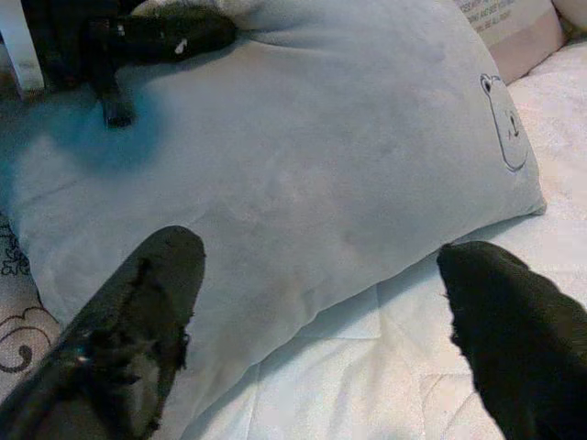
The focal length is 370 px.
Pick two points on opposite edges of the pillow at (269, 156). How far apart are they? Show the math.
True size ≈ 36.6 cm
Endpoints: (43, 298), (472, 30)
Apparent size = √((472 − 43)² + (298 − 30)²) = 506 px
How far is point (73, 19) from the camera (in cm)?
18.5
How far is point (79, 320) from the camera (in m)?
0.06
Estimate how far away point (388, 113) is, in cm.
23.9
